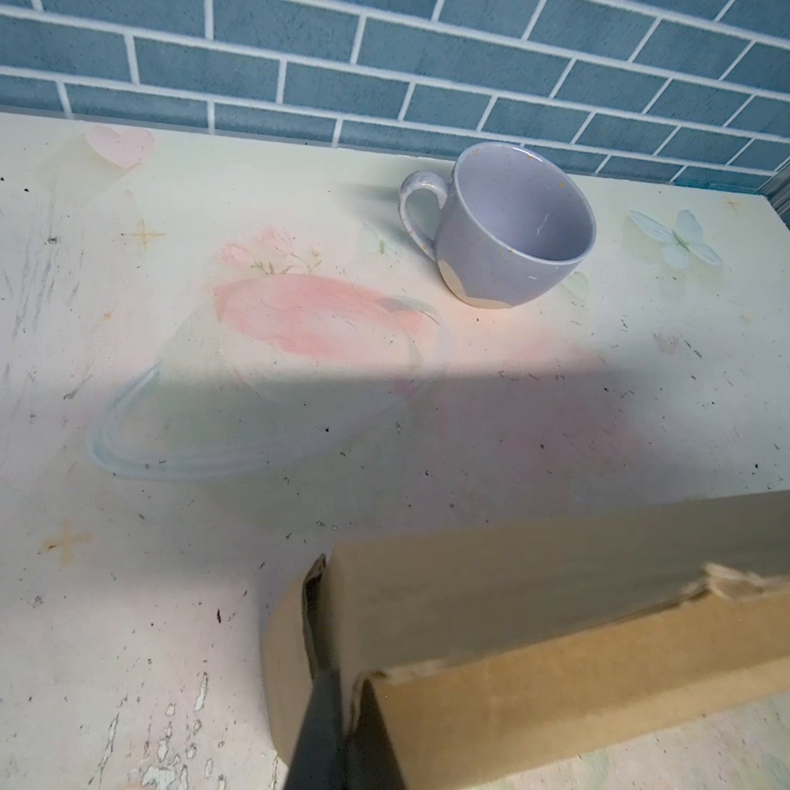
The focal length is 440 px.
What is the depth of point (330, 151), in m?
0.424
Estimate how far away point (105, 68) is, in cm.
35.9
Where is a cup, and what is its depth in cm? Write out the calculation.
Position in the image: (498, 253)
Endpoints: (457, 160), (550, 288)
Apparent size = sqrt((550 - 457)^2 + (288 - 160)^2) = 158 px
Actual size: about 11.6 cm
Depth = focal length * actual size / apparent size = 440 * 11.6 / 158 = 32.3 cm
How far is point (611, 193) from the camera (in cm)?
50.7
